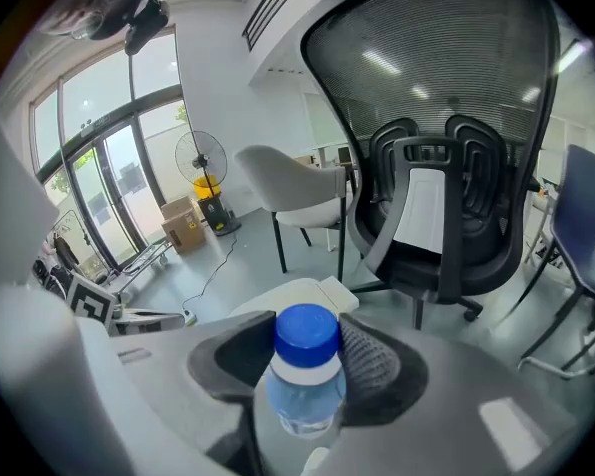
Please compute the straight-line distance between the bin @ x=287, y=294 and the surface at x=435, y=156. I need it in inches. 17.5
What distance separates the surface at x=298, y=348 from the surface at x=263, y=214? I need it in inches. 97.7
Estimate the camera's range to the bin @ x=287, y=294. I need it in inches. 15.6
The surface at x=302, y=282 or the surface at x=206, y=258, farther from camera? surface at x=206, y=258
Is the surface at x=298, y=348 nearer to the camera than the surface at x=435, y=156, or the other way round? surface at x=298, y=348
Between the surface at x=403, y=120 and the surface at x=221, y=136, which is at greater depth? surface at x=221, y=136
does the camera sit more than 50 in from the surface at x=263, y=214
Yes or no? yes
